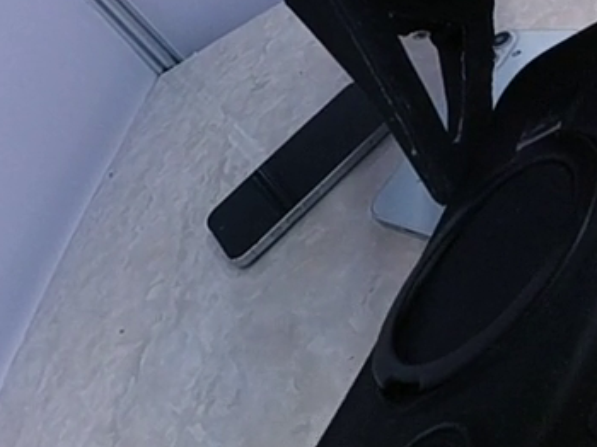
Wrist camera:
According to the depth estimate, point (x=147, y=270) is 44.9 centimeters from the camera.
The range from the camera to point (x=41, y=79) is 67.3 centimeters.
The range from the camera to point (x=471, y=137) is 15.4 centimeters.
